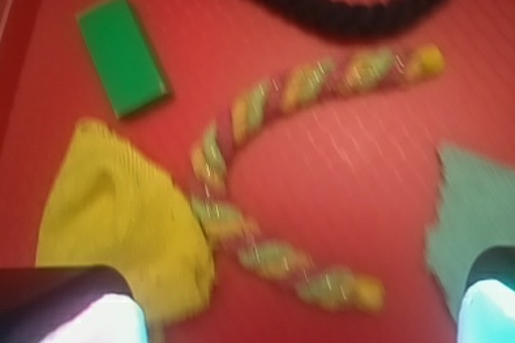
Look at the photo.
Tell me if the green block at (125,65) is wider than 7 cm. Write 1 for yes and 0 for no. 0
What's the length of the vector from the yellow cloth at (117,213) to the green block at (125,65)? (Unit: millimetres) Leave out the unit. 76
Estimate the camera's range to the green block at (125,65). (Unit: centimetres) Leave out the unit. 22.2
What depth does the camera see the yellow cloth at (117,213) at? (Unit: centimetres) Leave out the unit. 19.9
